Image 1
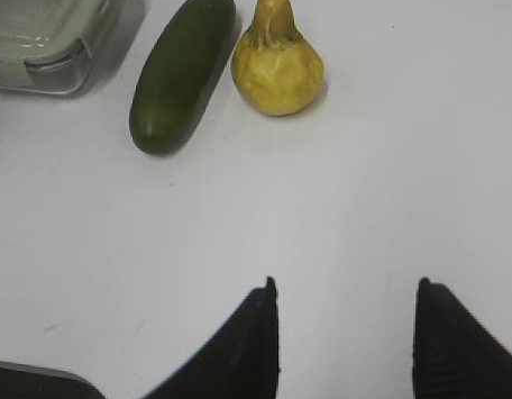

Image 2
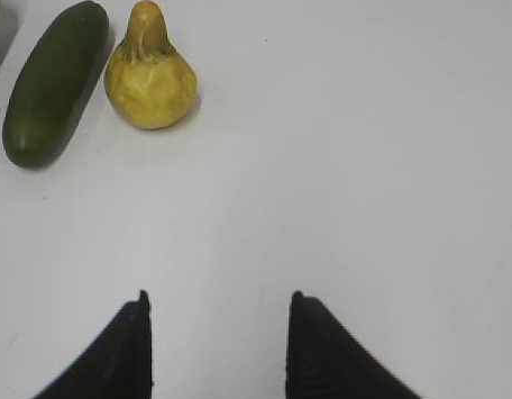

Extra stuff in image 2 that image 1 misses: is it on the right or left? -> right
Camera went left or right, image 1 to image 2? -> right
